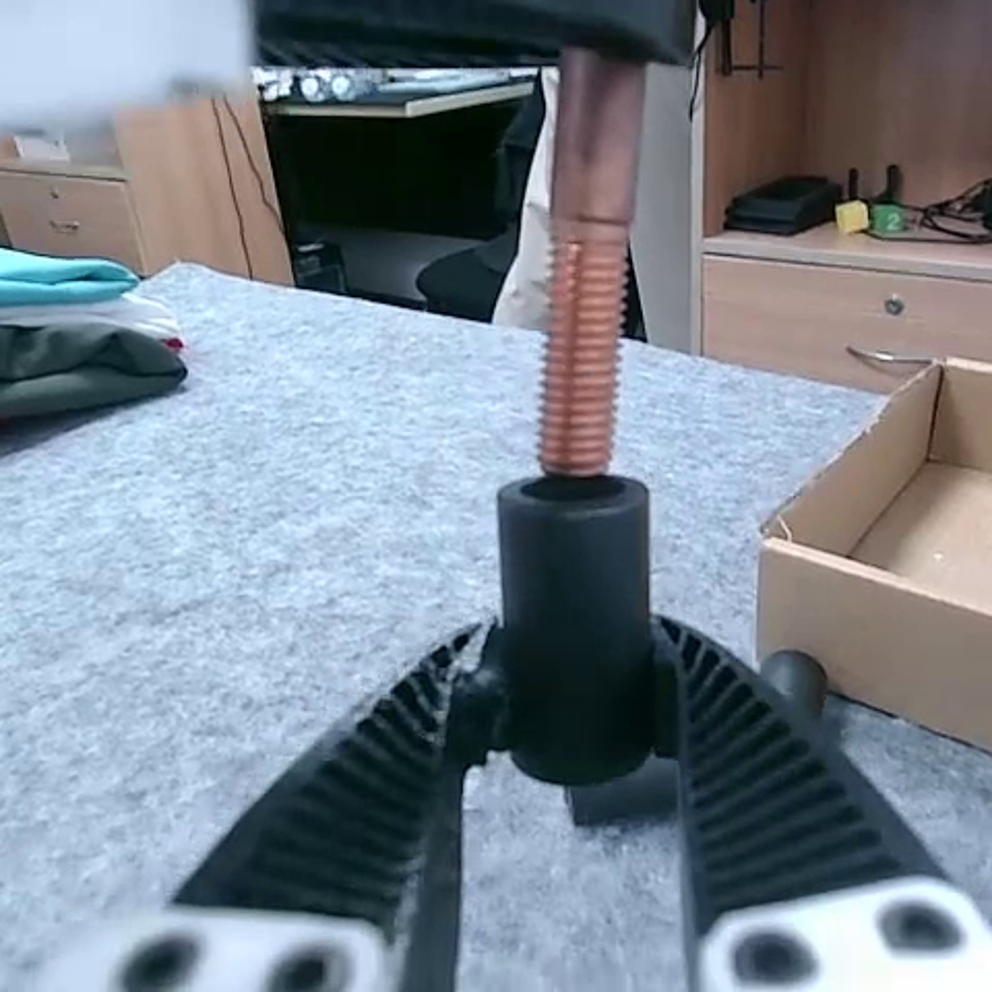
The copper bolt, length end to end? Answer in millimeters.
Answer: 48 mm
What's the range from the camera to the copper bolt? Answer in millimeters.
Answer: 107 mm
